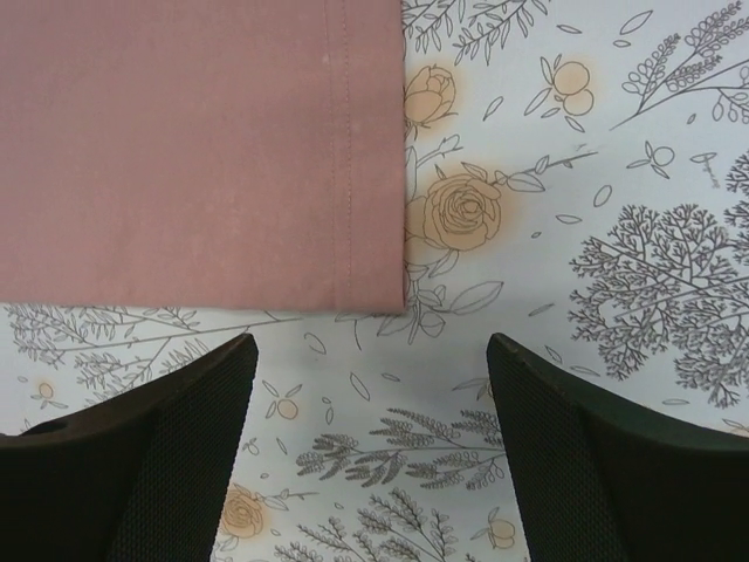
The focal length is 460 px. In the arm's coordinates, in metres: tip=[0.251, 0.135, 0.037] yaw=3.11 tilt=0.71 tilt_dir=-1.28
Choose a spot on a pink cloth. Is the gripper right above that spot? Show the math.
Pink cloth: pixel (201, 151)
Where the gripper would land: (389, 323)
Offset right in the image ≈ -0.074 m
Offset up in the image ≈ 0.063 m
Image right, in the arm's axes = (cos(yaw), sin(yaw)) = (cos(3.11), sin(3.11)) = (-1.000, 0.032)
Image up, in the arm's axes = (-sin(yaw), cos(yaw)) = (-0.032, -1.000)
Move = offset right × image right + offset up × image up = -0.074 × (-1.000, 0.032) + 0.063 × (-0.032, -1.000) = (0.072, -0.065) m
Goal = tip + move = (0.251, 0.135) + (0.072, -0.065) = (0.323, 0.070) m
Length of the move = √(0.072² + (-0.065)²) = 0.097 m
Lined up (within 0.02 m)? 0.097 ≥ 0.02, so no
